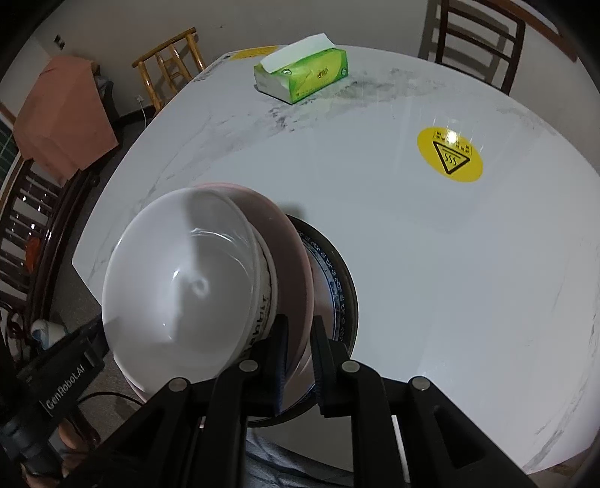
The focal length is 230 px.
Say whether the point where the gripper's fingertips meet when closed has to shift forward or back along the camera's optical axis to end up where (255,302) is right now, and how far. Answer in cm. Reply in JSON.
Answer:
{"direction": "back", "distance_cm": 3.7}

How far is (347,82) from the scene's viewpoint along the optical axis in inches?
11.75

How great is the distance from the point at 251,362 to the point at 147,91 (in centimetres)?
147.6

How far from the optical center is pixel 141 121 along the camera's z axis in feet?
5.07

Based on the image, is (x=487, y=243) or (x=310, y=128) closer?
(x=487, y=243)

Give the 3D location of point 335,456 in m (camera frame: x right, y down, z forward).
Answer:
(0.037, 0.185, 0.155)

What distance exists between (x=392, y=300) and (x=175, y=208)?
187 millimetres

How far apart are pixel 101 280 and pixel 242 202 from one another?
1.090 feet

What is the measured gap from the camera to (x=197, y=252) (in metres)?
0.15

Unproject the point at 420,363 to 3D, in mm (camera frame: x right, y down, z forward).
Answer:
(112, 92, 169)

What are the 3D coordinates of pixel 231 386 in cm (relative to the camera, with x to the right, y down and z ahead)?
(-2.1, 4.0, 6.4)

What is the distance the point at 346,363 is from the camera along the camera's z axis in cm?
7.5

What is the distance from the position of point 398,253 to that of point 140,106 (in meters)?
2.40

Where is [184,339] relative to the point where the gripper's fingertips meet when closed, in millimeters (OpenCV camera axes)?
(-79, 19, 12)

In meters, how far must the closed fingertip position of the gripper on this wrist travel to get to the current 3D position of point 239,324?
0.04

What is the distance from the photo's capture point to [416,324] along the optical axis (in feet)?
0.59

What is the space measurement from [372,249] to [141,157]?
17.70 inches

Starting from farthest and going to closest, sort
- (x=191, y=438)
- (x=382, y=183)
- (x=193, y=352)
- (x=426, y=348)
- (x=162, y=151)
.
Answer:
(x=162, y=151)
(x=382, y=183)
(x=426, y=348)
(x=193, y=352)
(x=191, y=438)

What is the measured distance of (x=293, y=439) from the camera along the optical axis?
0.552 ft

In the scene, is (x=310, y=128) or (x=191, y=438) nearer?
(x=191, y=438)

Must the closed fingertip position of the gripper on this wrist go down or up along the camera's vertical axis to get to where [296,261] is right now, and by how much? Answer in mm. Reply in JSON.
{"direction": "up", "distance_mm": 35}

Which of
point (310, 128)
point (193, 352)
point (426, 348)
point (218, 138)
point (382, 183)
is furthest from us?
point (218, 138)

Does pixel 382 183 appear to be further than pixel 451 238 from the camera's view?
Yes

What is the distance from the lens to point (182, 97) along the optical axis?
400 millimetres

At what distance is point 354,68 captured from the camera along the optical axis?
0.31m

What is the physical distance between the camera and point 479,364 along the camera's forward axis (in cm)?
15.3

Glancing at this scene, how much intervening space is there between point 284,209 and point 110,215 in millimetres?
341
